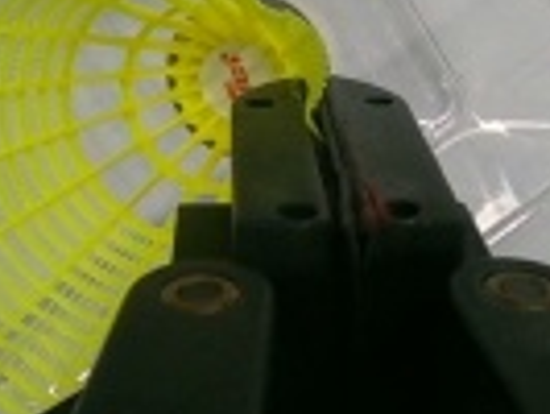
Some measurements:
[request] Figure out whether the spot at (456,43) or the spot at (378,333) is nearer the camera.
1) the spot at (378,333)
2) the spot at (456,43)
[reply] 1
[request] Figure out whether the spot at (192,217) or the spot at (477,31) is nearer the camera.
1) the spot at (477,31)
2) the spot at (192,217)
[reply] 2
[request] Figure out whether the spot at (365,399) or the spot at (432,138) is nearer the camera.
1) the spot at (365,399)
2) the spot at (432,138)
[reply] 1
[request] For this image, is the spot at (155,399) less than 10 cm away from the camera?
1) Yes
2) No
[reply] 1
[request] How far off is the spot at (477,31) from the spot at (432,138)?
1) 3 cm
2) 6 cm
[reply] 1
